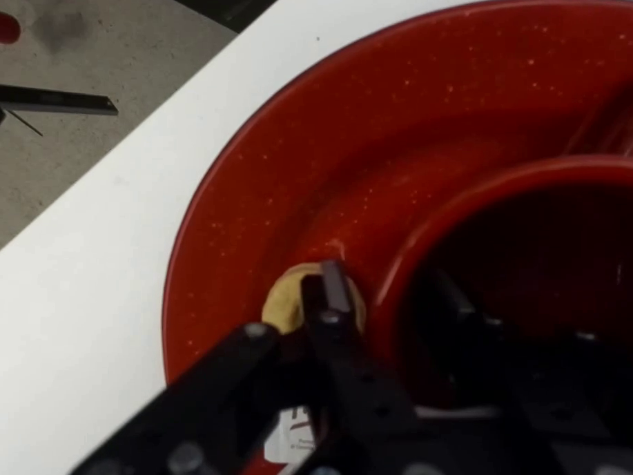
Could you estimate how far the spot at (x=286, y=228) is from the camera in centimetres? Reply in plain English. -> Roughly 20.4 centimeters.
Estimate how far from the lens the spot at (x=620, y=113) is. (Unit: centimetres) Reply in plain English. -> About 16.2 centimeters from the camera.
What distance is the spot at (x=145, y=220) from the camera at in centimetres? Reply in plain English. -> Close to 22.6 centimeters.
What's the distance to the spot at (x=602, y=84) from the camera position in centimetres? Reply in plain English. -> About 16.7 centimeters.
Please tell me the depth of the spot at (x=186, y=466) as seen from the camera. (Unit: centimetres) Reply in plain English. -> The depth is 8.1 centimeters.
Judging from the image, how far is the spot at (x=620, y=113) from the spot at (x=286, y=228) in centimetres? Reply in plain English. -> I get 11.8 centimeters.
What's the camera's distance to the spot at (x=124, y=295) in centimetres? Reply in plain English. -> Its depth is about 23.7 centimeters.
